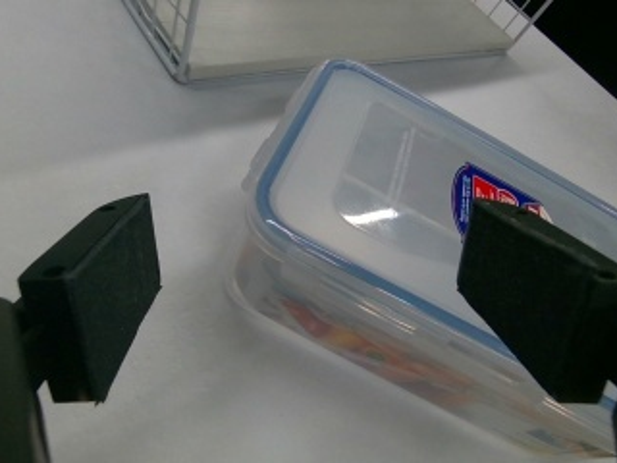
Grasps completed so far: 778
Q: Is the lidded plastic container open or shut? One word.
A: Shut
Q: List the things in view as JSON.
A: ["clear plastic container with a blue-edged lid", "white wire rack or basket", "white table", "black gripper fingers"]
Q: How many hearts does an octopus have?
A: Three hearts
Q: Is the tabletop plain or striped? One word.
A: Plain
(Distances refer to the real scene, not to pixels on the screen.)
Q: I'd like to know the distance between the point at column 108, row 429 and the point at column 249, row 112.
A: 19.2 centimetres
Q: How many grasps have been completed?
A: 778 grasps have been completed so far.
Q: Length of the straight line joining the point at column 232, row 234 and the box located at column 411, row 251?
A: 9.2 centimetres
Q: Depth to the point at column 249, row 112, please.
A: 26.3 centimetres
